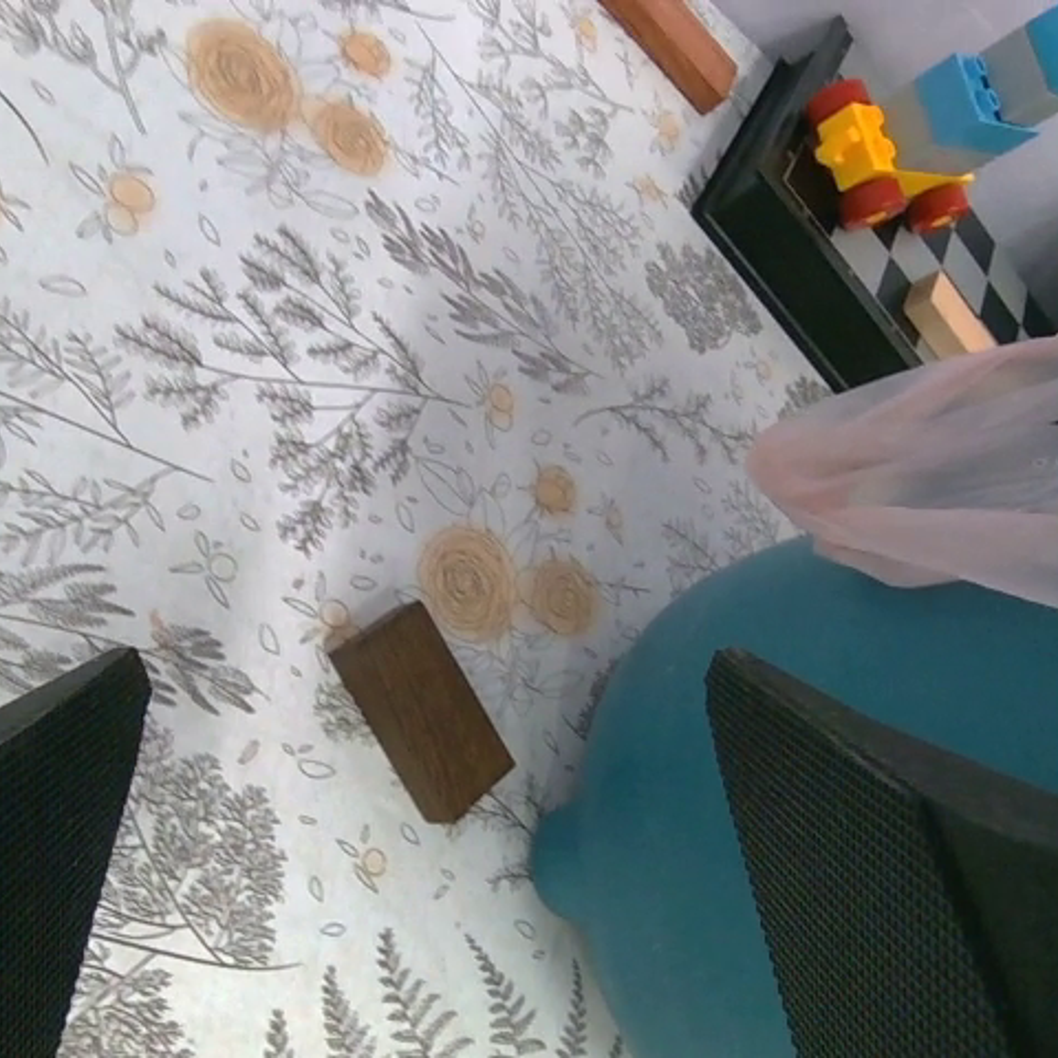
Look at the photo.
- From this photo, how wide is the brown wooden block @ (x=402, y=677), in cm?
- 3 centimetres.
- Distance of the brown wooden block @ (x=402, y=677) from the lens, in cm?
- 27 centimetres.
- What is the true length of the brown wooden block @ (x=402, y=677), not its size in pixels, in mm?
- 59 millimetres.
